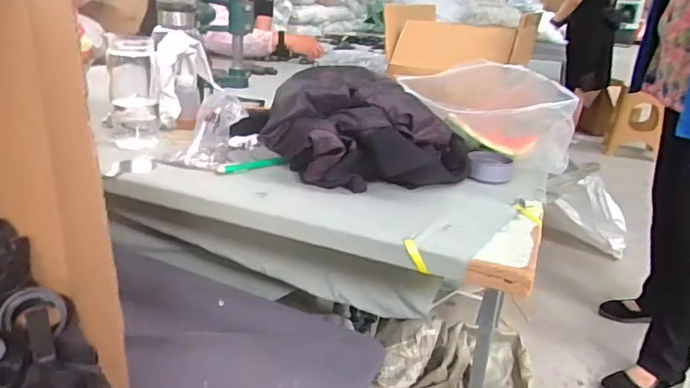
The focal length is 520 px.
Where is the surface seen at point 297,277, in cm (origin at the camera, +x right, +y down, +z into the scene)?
(-7.1, 12.3, 76.7)

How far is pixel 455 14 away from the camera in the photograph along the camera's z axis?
2.04 metres

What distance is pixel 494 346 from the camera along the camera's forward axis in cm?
92.5

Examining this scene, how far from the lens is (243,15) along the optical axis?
1.22m

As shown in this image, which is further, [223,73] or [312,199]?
[223,73]

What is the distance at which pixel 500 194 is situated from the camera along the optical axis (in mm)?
704

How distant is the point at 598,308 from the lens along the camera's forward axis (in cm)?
164.5

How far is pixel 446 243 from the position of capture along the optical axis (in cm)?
55.4

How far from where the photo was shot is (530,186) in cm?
74.4

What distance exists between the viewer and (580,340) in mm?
1380

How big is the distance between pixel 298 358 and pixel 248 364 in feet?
0.20

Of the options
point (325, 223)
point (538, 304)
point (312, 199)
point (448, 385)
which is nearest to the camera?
point (325, 223)

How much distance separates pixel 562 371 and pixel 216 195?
1185 millimetres

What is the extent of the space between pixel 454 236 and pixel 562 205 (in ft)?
4.57

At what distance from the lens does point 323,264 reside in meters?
0.74

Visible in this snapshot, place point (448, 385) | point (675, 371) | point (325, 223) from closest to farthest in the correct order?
point (325, 223), point (448, 385), point (675, 371)

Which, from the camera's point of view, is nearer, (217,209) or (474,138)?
(217,209)

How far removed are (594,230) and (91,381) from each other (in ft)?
5.85

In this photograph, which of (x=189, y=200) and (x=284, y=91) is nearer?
(x=189, y=200)

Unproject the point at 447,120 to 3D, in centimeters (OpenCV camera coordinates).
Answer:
(15.1, -10.8, 76.3)

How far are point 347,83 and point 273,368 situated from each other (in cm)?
36.9

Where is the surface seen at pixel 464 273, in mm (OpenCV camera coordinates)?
(123, 82, 532)

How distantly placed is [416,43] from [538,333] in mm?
958
